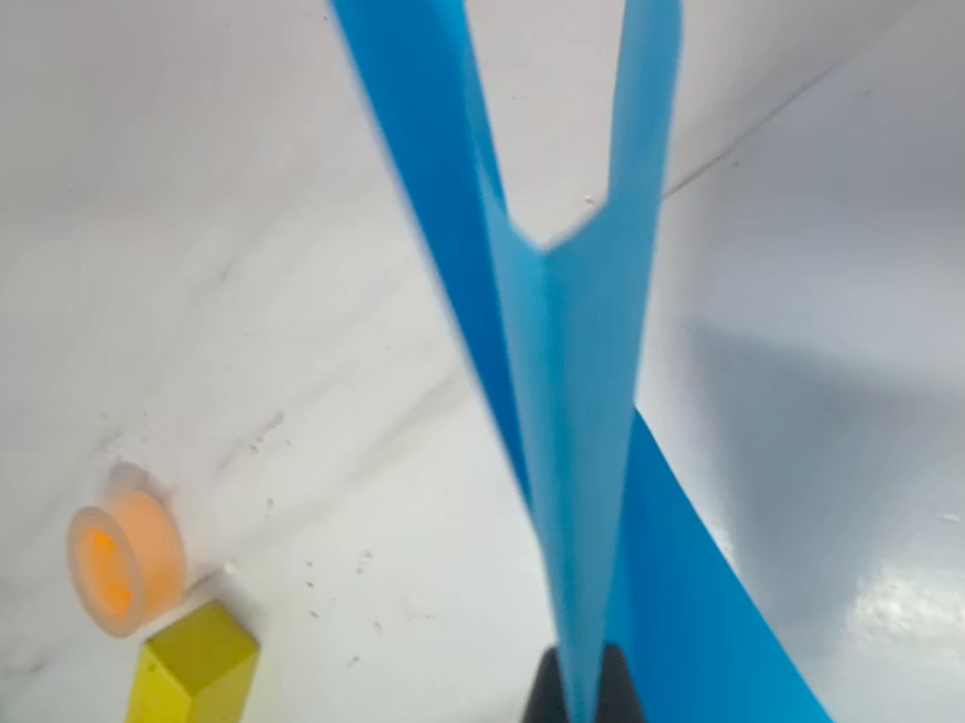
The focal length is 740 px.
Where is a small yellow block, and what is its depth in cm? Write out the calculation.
Location: (194, 675)
Endpoints: (132, 689), (239, 718)
Span in pixels = sqrt((239 - 132)**2 + (718 - 689)**2) = 111 px
True span ~ 3.9 cm
Depth = focal length * true span / span in pixels = 740 * 3.9 / 111 = 26.0 cm
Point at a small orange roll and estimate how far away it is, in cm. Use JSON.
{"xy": [120, 541], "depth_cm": 28.5}
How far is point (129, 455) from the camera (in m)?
0.31
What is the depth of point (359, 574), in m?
0.25
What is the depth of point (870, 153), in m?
0.16
